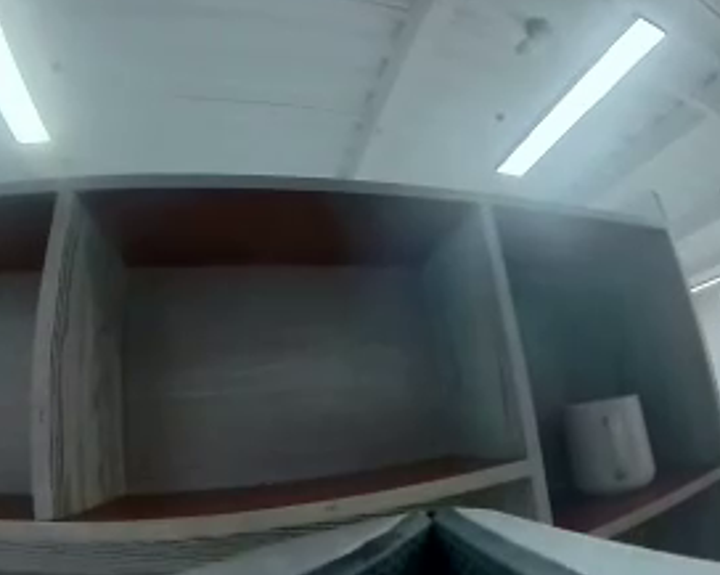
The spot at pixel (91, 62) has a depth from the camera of 1.8m.
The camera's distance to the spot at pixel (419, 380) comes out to 0.4m.
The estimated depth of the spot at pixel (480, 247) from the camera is 0.3m.
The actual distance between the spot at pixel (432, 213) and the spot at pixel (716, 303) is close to 5.2m.
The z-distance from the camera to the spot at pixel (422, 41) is 1.6m.
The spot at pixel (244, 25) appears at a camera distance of 1.7m.
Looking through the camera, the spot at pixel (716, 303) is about 3.5m away.
